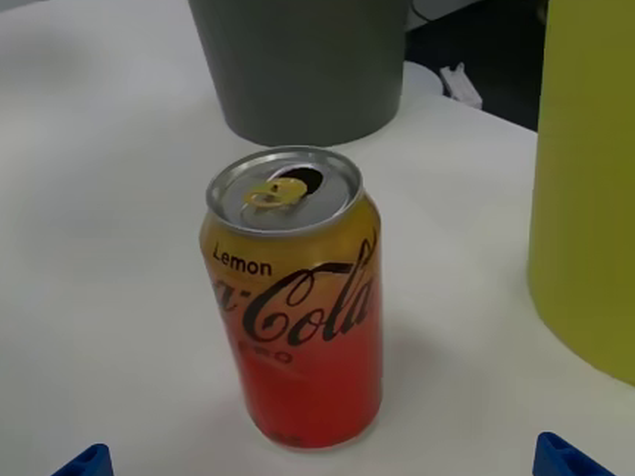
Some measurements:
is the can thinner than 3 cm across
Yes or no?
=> No
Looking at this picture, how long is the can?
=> Around 12.9 cm
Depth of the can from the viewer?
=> Around 19.3 cm
